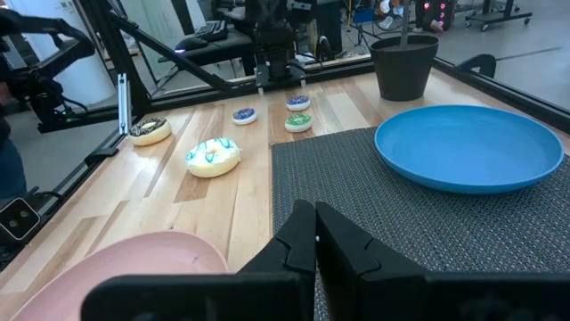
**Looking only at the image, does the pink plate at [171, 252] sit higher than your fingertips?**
Nope.

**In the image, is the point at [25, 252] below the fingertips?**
Yep.

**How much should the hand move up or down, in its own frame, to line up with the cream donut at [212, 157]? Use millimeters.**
The gripper's vertical error to the cream donut at [212, 157], expressed in its own frame, is 86 millimeters down.

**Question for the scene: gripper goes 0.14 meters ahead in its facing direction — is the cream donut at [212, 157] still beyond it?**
yep

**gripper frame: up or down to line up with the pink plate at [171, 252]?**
To aim directly at the pink plate at [171, 252], the end effector must shift, in its own frame, down.

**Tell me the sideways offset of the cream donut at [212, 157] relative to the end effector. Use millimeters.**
Roughly 117 millimeters to the left for the cream donut at [212, 157].

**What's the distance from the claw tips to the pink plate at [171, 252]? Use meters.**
I'd put it at 0.242 meters.

